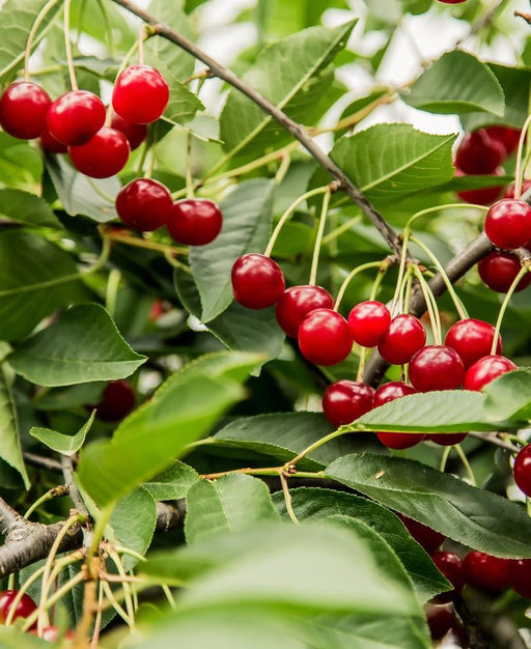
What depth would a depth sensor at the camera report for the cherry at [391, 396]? 40.1cm.
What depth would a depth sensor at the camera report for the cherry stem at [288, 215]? 46.0cm.
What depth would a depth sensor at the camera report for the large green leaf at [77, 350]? 45.6cm.
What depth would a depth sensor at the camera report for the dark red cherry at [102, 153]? 42.8cm.
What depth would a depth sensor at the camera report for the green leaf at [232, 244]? 47.5cm.
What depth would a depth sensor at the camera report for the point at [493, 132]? 52.9cm.
